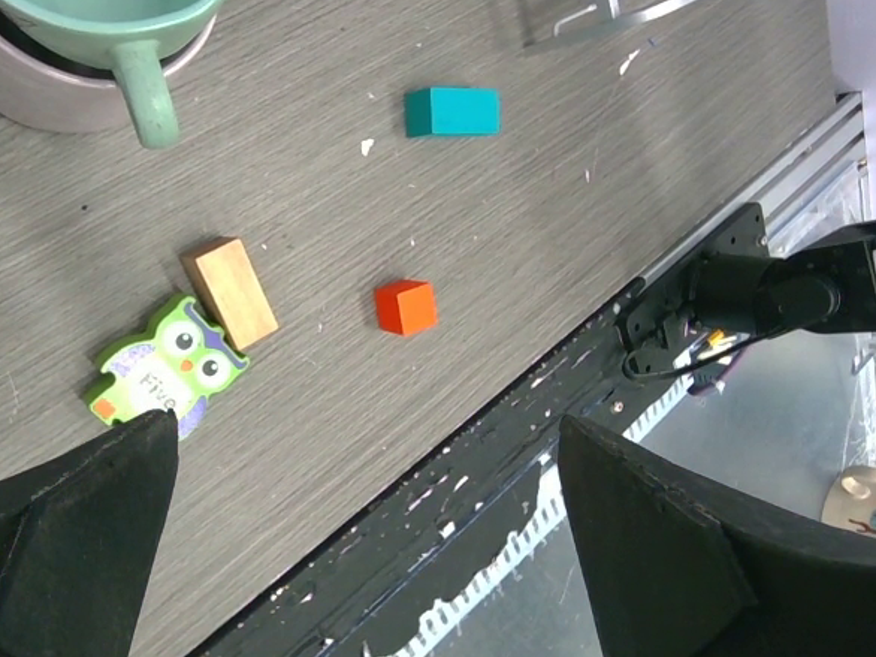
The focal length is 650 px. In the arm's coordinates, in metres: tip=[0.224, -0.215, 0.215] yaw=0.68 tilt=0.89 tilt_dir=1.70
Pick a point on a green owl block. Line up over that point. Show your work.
Green owl block: at (168, 365)
Going straight down, the gripper lands at: (160, 333)
Offset right in the image ≈ 0.002 m
Offset up in the image ≈ -0.016 m
Image right, in the arm's axes = (cos(yaw), sin(yaw)) = (cos(0.68), sin(0.68)) = (0.778, 0.629)
Image up, in the arm's axes = (-sin(yaw), cos(yaw)) = (-0.629, 0.778)
Move = offset right * image right + offset up * image up = 0.002 * (0.778, 0.629) + (-0.016) * (-0.629, 0.778) = (0.012, -0.011) m
Target = tip + move = (0.224, -0.215) + (0.012, -0.011) = (0.236, -0.226) m
Distance to move = sqrt(0.012^2 + (-0.011)^2) = 0.016 m
Lined up before the move (within 0.02 m)? 0.016 < 0.02, so yes
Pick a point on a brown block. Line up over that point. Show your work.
Brown block: at (216, 264)
Going straight down, the gripper lands at: (160, 333)
Offset right in the image ≈ 0.025 m
Offset up in the image ≈ 0.031 m
Image right, in the arm's axes = (cos(yaw), sin(yaw)) = (cos(0.68), sin(0.68)) = (0.778, 0.629)
Image up, in the arm's axes = (-sin(yaw), cos(yaw)) = (-0.629, 0.778)
Move = offset right * image right + offset up * image up = 0.025 * (0.778, 0.629) + 0.031 * (-0.629, 0.778) = (0.000, 0.040) m
Target = tip + move = (0.224, -0.215) + (0.000, 0.040) = (0.224, -0.175) m
Distance to move = sqrt(0.000^2 + 0.040^2) = 0.040 m
Lined up before the move (within 0.02 m)? 0.040 >= 0.02, so no
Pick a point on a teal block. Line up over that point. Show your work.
Teal block: at (444, 111)
Going straight down, the gripper lands at: (160, 333)
Offset right in the image ≈ 0.156 m
Offset up in the image ≈ 0.114 m
Image right, in the arm's axes = (cos(yaw), sin(yaw)) = (cos(0.68), sin(0.68)) = (0.778, 0.629)
Image up, in the arm's axes = (-sin(yaw), cos(yaw)) = (-0.629, 0.778)
Move = offset right * image right + offset up * image up = 0.156 * (0.778, 0.629) + 0.114 * (-0.629, 0.778) = (0.050, 0.187) m
Target = tip + move = (0.224, -0.215) + (0.050, 0.187) = (0.274, -0.028) m
Distance to move = sqrt(0.050^2 + 0.187^2) = 0.194 m
Lined up before the move (within 0.02 m)? 0.194 >= 0.02, so no
